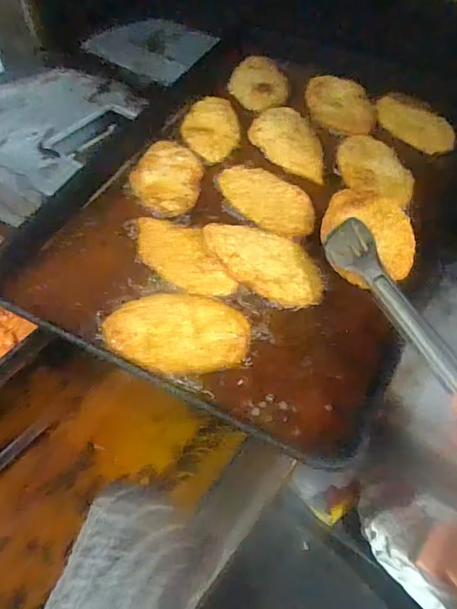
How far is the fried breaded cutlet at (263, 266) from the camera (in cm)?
50.3
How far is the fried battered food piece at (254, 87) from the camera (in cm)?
70.6
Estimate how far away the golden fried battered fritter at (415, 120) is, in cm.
65.2
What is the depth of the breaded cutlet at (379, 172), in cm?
59.5
